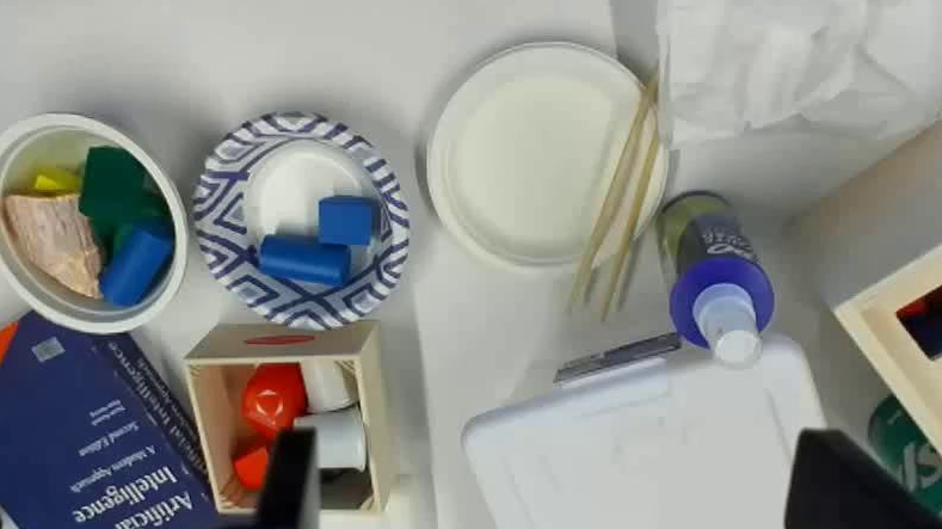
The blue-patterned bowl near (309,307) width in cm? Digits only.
15.1

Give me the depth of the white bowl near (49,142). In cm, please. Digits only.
58.8

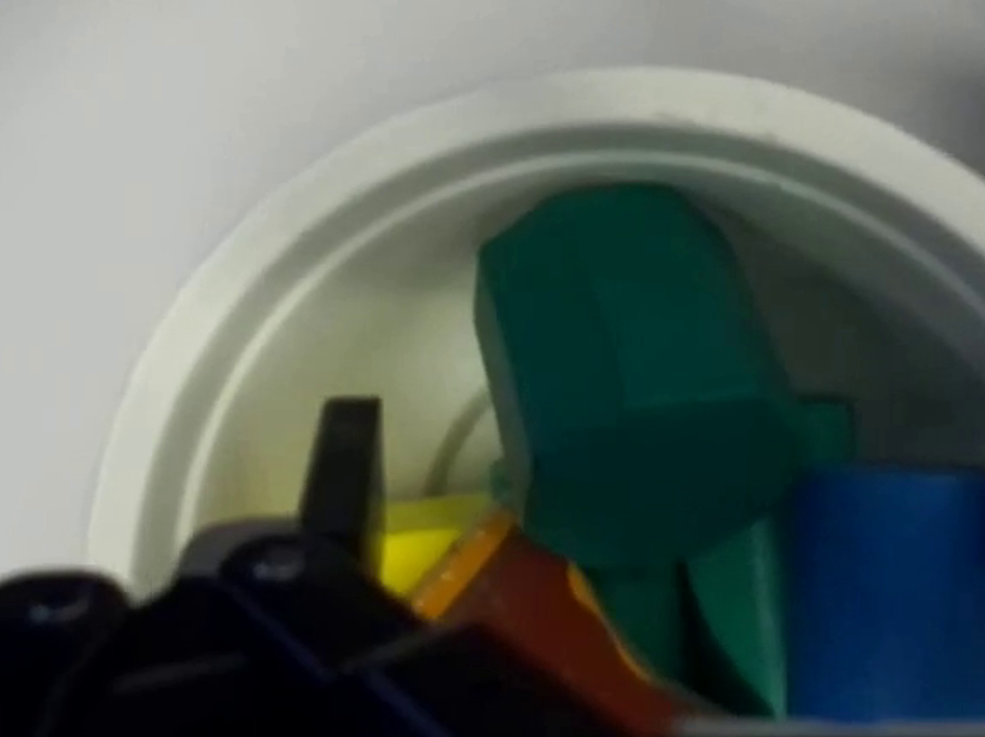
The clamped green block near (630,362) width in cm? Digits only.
3.7

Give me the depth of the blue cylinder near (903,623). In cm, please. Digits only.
15.6

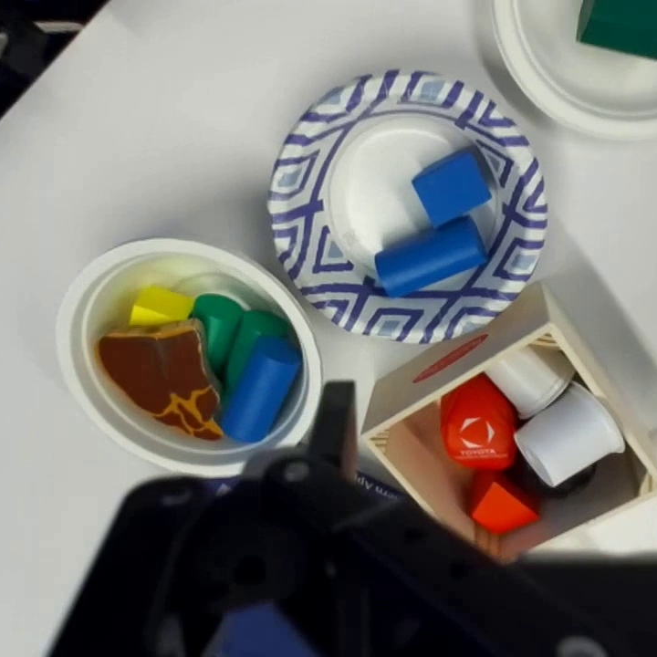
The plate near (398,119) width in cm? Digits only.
15.0

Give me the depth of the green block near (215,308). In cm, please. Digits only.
40.7

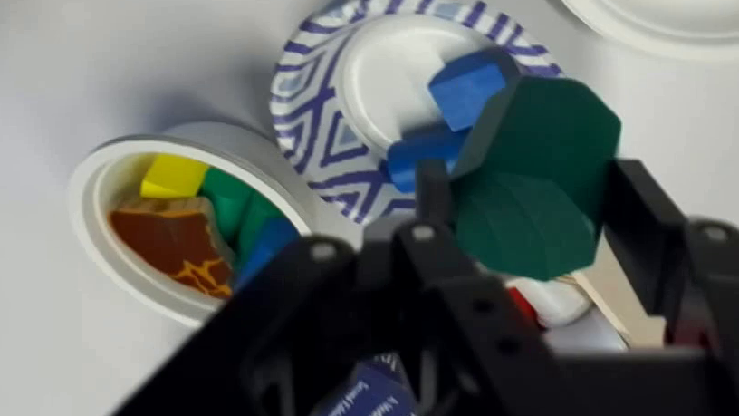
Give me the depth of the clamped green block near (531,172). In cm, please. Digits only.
15.5

